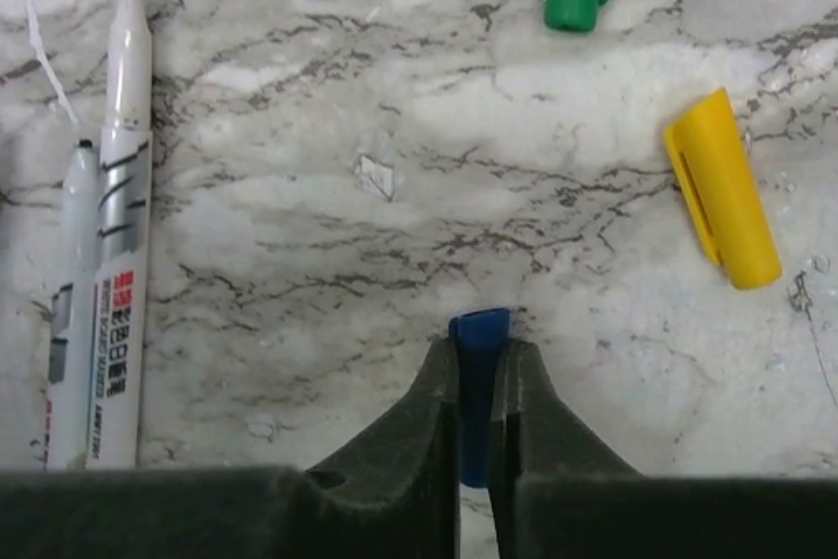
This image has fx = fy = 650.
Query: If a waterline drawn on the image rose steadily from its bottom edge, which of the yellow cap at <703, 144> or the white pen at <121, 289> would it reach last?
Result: the yellow cap
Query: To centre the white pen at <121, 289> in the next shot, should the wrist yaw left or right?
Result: left
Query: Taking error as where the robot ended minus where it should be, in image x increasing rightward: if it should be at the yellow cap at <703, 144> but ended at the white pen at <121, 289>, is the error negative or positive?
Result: negative
